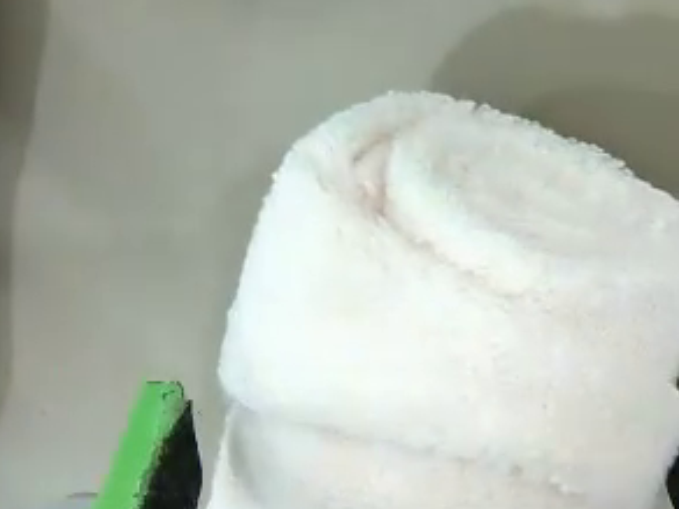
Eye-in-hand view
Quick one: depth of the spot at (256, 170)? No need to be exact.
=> 19 cm.
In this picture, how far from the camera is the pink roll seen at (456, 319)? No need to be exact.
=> 11 cm.
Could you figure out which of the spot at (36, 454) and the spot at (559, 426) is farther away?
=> The spot at (36, 454).
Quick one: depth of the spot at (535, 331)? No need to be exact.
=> 11 cm.
